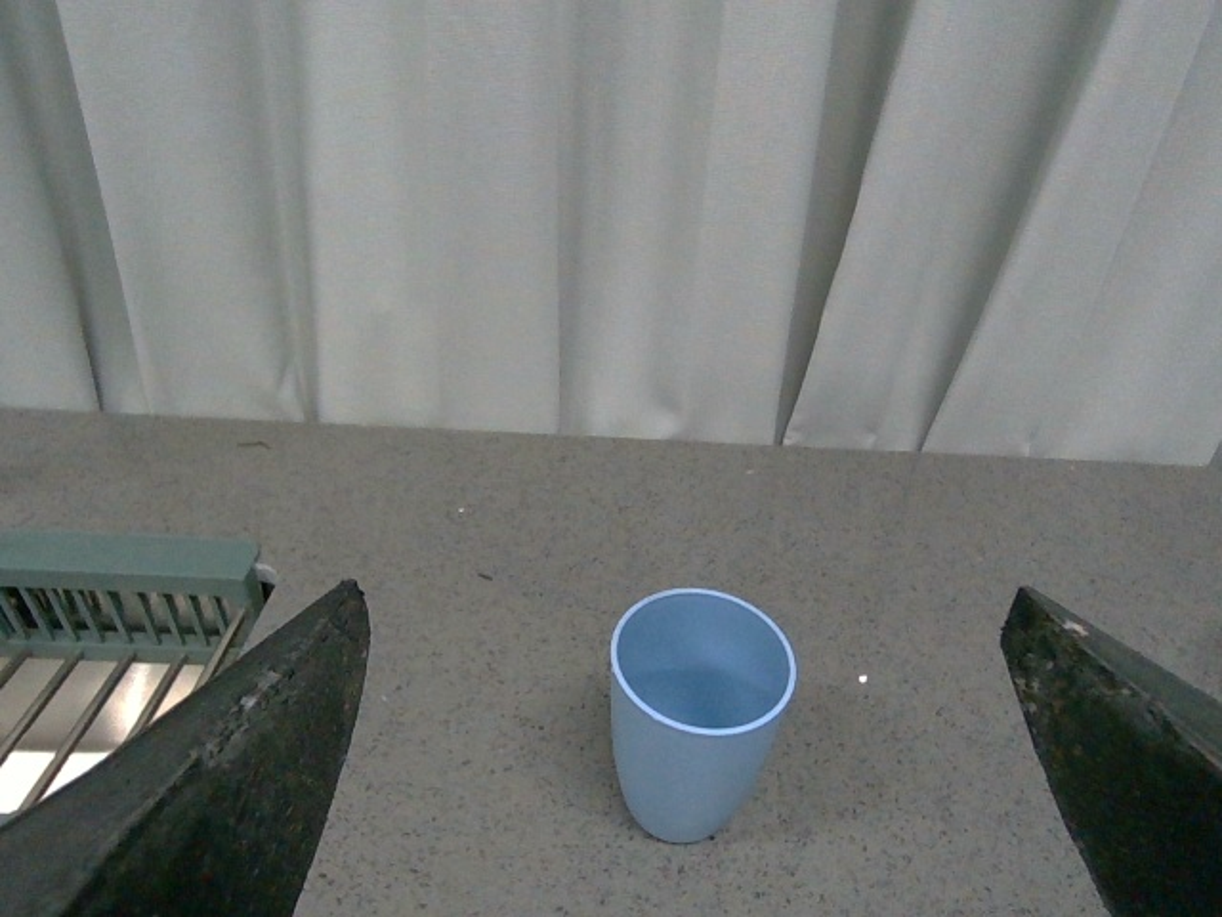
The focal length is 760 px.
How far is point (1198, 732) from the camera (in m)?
0.071
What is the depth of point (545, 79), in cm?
50.9
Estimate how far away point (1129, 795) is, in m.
0.078
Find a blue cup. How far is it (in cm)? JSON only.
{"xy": [701, 663], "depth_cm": 37.1}
